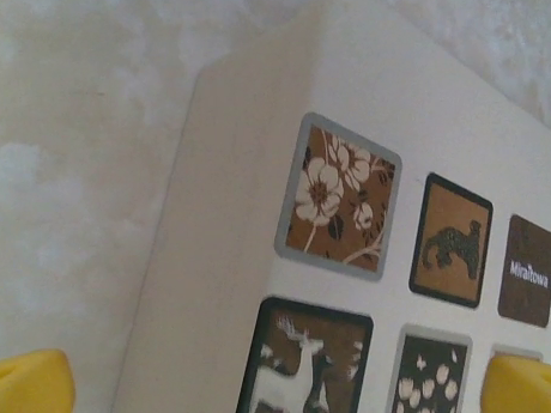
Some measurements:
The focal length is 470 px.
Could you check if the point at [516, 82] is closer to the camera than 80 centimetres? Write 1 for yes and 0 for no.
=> 1
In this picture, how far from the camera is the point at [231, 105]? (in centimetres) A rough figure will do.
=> 16 centimetres
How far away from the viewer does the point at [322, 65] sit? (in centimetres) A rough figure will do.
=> 13 centimetres
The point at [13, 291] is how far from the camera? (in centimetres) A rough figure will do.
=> 16 centimetres
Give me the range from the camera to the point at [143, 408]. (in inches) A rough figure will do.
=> 6 inches
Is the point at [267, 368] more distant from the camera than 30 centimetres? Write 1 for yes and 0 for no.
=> 0
